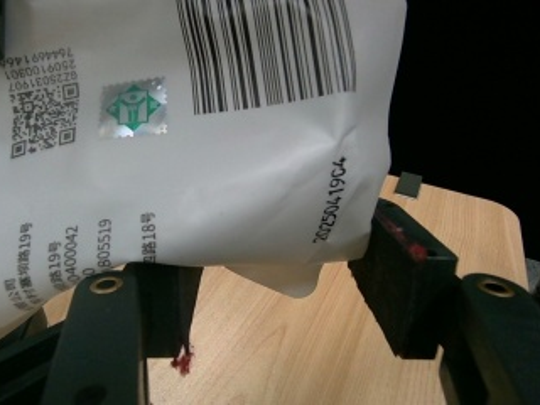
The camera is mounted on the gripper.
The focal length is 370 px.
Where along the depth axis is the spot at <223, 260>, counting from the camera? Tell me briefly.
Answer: It's 6.6 centimetres away.
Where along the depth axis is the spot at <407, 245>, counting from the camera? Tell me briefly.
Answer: It's 7.2 centimetres away.
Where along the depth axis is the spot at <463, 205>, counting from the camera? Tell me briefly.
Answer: It's 34.4 centimetres away.
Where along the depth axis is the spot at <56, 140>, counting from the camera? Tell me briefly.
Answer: It's 6.3 centimetres away.
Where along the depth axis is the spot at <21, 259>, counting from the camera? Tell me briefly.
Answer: It's 5.8 centimetres away.
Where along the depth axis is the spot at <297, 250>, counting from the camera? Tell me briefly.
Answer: It's 7.1 centimetres away.
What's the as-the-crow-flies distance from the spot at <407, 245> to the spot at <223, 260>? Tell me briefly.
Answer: Close to 3.5 centimetres.
